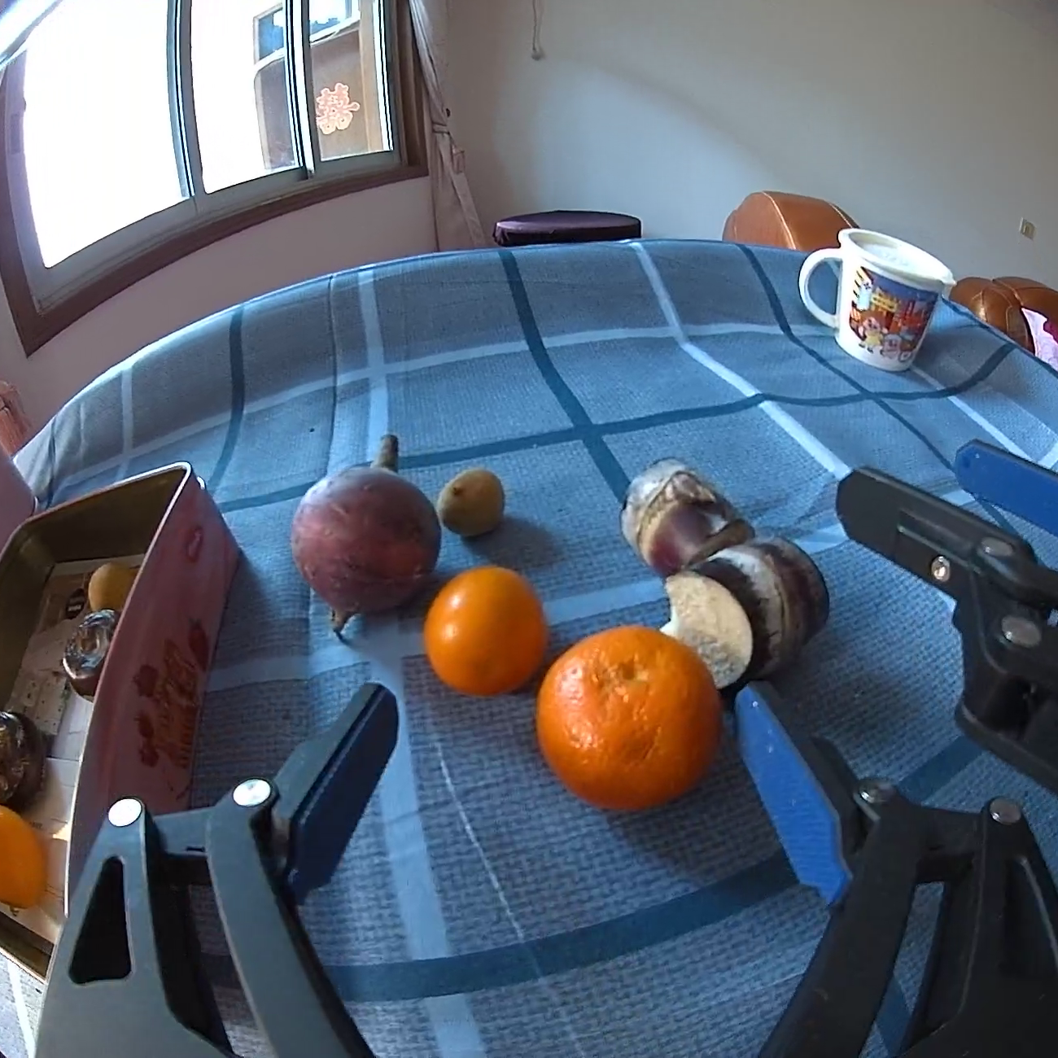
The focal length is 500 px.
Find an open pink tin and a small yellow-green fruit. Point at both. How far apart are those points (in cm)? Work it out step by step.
Open pink tin: pixel (147, 652), depth ≈ 11.3 cm
Small yellow-green fruit: pixel (471, 503), depth ≈ 18.1 cm
Difference across the image ≈ 10.8 cm
Depth difference = 18.1 - 11.3 = 6.8 cm
Total distance = √(difference across the image² + depth difference²) = √(10.8² + 6.8²) = 12.8 cm
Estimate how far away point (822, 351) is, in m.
0.330
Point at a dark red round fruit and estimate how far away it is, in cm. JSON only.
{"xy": [365, 544], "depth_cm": 13.6}
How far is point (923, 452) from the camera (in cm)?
23.5
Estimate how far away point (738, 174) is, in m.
1.647
